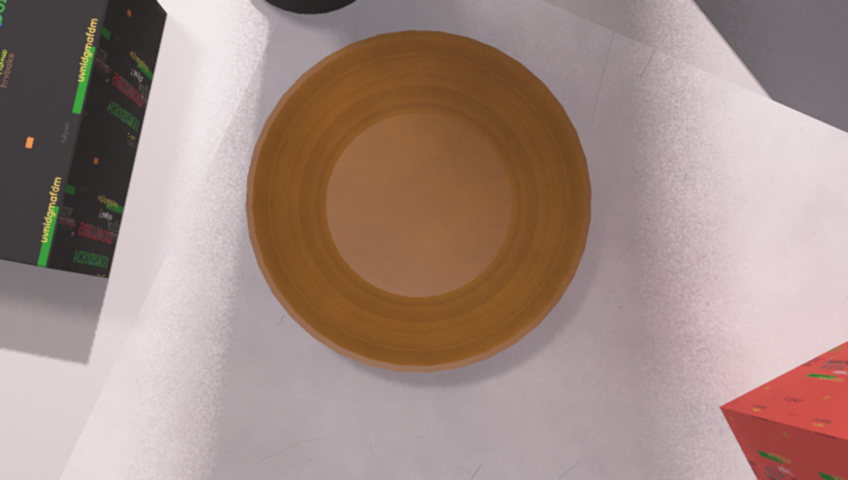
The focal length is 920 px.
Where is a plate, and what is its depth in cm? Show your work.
Location: (418, 201)
Edge pixels: (246, 201), (590, 201)
Size in pixels = 590 - 246 = 344 px
Actual size ≈ 15.6 cm
Distance = focal length · actual size / size in pixels = 920 · 15.6 / 344 = 41.7 cm
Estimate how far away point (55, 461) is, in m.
0.432
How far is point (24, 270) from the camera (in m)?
0.441
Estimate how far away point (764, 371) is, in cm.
43.7
